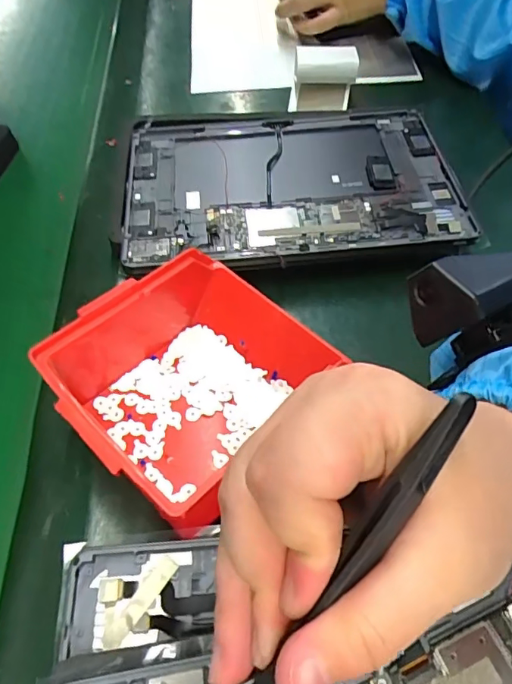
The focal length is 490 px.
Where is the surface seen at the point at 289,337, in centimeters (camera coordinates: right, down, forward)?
(2.1, -0.3, 30.4)

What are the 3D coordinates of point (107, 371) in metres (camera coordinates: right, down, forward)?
(-0.096, 0.019, 0.319)

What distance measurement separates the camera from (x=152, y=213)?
37.1cm

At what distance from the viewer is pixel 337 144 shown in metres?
0.42

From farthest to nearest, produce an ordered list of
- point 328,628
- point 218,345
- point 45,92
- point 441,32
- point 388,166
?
1. point 45,92
2. point 441,32
3. point 388,166
4. point 218,345
5. point 328,628

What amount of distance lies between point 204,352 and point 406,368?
13.4 centimetres

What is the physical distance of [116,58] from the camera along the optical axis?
529mm

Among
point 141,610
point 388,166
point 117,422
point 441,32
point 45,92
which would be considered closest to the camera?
point 141,610

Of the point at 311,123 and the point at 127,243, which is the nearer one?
the point at 127,243

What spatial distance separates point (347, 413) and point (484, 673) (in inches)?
3.47

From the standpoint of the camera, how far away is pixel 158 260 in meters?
0.35

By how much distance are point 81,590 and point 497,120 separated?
0.55m

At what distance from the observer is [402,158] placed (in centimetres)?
40.5

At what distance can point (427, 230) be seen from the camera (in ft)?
1.16

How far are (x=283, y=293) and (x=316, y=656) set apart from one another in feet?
0.88

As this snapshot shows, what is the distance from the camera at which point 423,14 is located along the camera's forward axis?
1.596 feet

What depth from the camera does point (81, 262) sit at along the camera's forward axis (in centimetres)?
38.1

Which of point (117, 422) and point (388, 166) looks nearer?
point (117, 422)

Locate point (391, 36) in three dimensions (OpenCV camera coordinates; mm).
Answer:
(147, -331, 535)

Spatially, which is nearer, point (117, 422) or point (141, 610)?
point (141, 610)

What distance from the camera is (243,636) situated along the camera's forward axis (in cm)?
13.6

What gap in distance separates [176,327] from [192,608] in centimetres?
18.3

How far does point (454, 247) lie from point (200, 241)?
0.587ft
